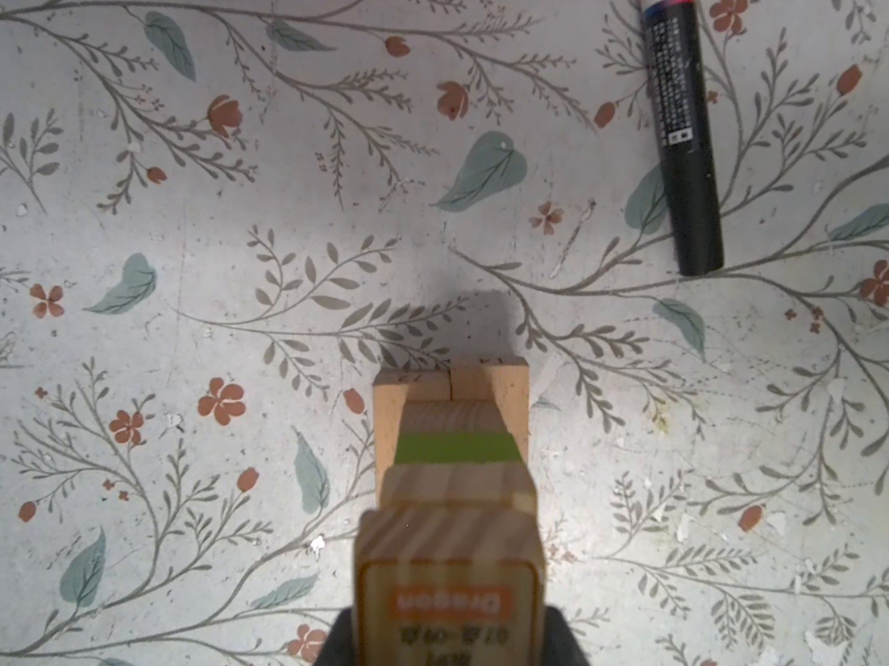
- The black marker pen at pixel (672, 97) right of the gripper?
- Yes
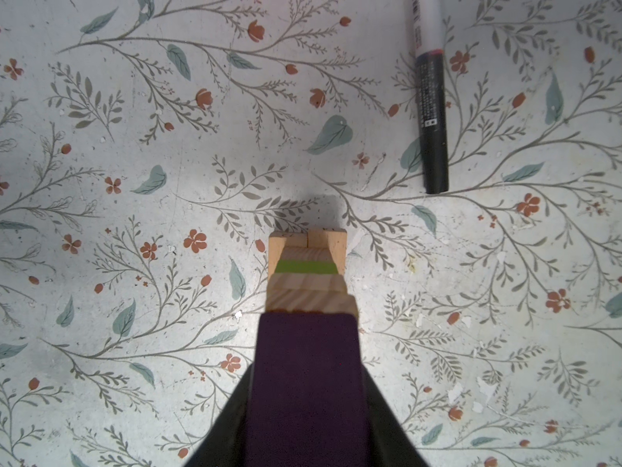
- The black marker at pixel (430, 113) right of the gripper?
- Yes
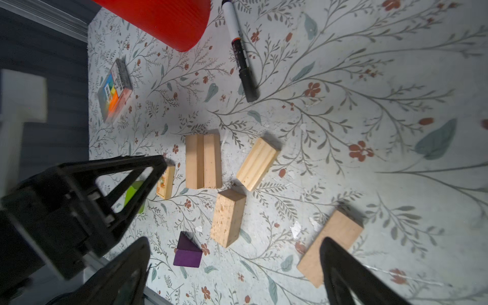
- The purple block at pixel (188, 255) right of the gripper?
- No
